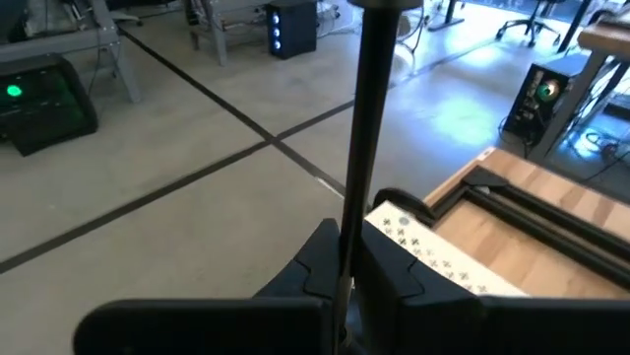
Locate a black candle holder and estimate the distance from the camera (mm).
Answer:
[372, 128], 71 mm

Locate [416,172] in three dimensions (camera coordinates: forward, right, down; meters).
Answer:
(2.014, 0.630, -0.057)

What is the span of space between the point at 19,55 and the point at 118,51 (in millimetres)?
609

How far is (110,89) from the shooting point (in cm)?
285.8

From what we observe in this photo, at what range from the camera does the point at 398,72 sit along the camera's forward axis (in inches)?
125.15

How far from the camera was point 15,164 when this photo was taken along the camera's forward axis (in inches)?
80.36

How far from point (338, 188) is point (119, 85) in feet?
7.837

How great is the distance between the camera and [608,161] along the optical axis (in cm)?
185.6

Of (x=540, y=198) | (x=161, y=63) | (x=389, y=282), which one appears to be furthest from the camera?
(x=161, y=63)

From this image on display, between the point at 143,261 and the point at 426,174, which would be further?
the point at 426,174

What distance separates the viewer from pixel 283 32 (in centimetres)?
330.0

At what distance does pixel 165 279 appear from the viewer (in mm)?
1438

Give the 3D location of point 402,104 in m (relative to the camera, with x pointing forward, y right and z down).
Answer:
(2.686, 0.717, -0.649)

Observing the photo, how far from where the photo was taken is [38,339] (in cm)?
122.6

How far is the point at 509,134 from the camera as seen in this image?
230.2 cm

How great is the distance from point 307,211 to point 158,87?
2.103 m

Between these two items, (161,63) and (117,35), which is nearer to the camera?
(117,35)

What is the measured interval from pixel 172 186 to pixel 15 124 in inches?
44.35
